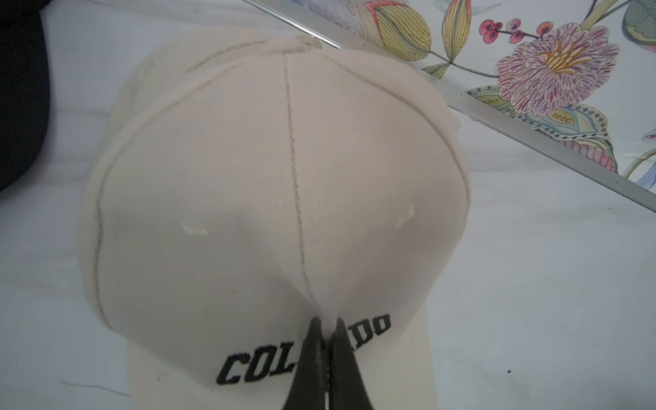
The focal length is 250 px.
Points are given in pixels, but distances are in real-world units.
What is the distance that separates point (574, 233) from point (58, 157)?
39.4cm

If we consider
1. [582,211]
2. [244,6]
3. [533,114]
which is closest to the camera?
[244,6]

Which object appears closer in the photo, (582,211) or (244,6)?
(244,6)

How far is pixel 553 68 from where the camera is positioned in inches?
8.72

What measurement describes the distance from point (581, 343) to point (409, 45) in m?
0.280

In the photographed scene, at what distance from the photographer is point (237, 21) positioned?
0.200 metres

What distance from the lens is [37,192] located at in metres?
0.145

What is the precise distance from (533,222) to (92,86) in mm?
351

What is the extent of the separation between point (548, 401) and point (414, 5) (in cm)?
30.8

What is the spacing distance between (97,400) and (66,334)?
3.6cm

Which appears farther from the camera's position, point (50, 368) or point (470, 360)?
point (470, 360)

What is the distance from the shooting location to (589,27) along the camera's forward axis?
189 mm

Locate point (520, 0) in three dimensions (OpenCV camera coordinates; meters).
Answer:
(0.151, -0.150, 0.188)

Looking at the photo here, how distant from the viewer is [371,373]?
0.154 meters

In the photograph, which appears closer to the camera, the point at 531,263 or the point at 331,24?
the point at 531,263

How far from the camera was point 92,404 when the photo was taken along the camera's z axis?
5.20 inches

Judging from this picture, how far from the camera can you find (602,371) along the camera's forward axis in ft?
0.654

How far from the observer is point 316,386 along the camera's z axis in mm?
66

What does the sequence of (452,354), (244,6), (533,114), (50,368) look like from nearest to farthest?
(50,368), (452,354), (244,6), (533,114)

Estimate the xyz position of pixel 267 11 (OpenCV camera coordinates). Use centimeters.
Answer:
(-5.4, -15.9, 21.3)

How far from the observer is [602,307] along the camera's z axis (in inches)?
8.39

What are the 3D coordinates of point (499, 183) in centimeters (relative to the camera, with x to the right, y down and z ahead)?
(15.2, -1.8, 22.0)

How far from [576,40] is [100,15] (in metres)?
0.371
